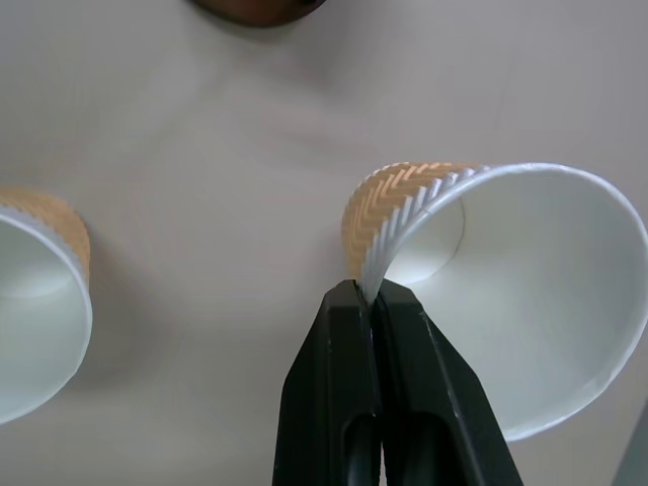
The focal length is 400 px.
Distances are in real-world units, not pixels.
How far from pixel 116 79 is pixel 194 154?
48 millimetres

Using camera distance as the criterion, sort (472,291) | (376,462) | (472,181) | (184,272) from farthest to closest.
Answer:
1. (184,272)
2. (472,291)
3. (472,181)
4. (376,462)

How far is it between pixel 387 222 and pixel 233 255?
0.533 ft

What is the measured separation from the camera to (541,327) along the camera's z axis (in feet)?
0.370

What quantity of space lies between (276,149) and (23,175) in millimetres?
122

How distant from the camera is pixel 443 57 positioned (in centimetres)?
25.4

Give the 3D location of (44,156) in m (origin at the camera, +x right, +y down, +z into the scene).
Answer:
(-0.128, -0.040, 0.184)

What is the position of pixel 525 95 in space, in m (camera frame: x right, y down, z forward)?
(0.153, -0.109, 0.293)

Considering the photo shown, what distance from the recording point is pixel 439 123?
0.877 ft

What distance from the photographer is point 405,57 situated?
0.794 ft

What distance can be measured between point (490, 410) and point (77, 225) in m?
0.196

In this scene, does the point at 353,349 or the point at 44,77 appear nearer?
the point at 353,349

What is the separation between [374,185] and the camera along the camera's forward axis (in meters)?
0.115

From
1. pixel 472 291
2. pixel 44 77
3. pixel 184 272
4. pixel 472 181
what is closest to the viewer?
pixel 472 181

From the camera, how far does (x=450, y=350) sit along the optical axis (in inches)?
2.70

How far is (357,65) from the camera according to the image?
0.230m

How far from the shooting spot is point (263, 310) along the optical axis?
254 mm

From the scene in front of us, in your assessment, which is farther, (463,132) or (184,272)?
(463,132)

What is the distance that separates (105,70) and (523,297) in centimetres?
19.8

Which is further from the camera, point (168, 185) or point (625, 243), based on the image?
point (168, 185)

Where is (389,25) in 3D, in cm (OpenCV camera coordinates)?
(4.1, -12.6, 23.1)

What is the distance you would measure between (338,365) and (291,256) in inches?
7.34

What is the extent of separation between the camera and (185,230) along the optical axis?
220 millimetres
